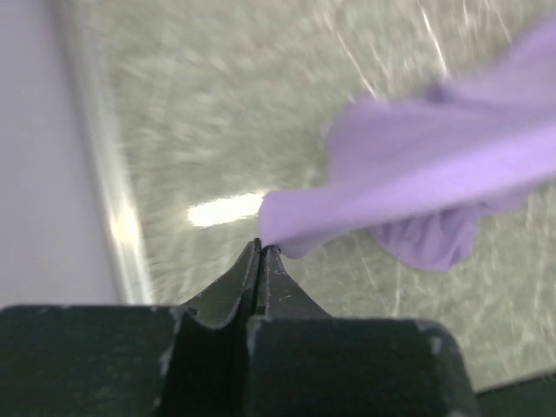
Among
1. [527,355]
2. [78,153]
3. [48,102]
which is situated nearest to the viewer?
[48,102]

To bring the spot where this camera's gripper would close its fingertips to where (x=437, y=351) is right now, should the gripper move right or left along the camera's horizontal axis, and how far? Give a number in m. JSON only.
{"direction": "right", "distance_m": 0.021}

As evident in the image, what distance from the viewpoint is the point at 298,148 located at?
468 millimetres

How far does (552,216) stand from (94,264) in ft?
2.031

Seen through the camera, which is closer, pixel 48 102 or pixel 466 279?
pixel 48 102

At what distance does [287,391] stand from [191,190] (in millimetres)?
445

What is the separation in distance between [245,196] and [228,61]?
7.57 inches

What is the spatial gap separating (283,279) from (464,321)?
46.0 centimetres

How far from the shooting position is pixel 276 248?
13.9 centimetres

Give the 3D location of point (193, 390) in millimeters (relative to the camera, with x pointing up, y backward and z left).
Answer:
(-24, -45, 11)

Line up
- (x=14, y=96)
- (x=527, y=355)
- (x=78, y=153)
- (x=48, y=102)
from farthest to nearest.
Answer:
1. (x=527, y=355)
2. (x=78, y=153)
3. (x=48, y=102)
4. (x=14, y=96)

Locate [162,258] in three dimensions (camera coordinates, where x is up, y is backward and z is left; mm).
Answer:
(-63, -449, 152)

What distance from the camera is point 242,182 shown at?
461mm

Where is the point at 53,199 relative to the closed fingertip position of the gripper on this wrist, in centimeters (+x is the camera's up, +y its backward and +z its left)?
(3.0, -20.8, 23.1)

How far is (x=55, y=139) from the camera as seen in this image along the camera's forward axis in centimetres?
38.5

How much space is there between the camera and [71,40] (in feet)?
1.523

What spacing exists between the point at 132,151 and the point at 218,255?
0.183 m

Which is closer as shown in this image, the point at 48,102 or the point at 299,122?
the point at 48,102

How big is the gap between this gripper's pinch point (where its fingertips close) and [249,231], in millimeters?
309

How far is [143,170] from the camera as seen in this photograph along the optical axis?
45.6cm

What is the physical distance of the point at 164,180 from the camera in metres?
0.457

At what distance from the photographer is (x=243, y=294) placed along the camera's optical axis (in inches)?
3.53

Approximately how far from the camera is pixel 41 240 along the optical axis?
0.323 metres

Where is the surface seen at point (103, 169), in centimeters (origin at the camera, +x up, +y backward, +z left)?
(5.5, -45.5, 23.3)

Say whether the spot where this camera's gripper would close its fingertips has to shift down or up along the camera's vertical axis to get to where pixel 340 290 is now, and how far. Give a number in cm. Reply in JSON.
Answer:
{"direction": "down", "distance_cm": 9.0}

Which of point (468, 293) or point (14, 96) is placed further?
point (468, 293)

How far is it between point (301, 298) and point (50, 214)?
353mm
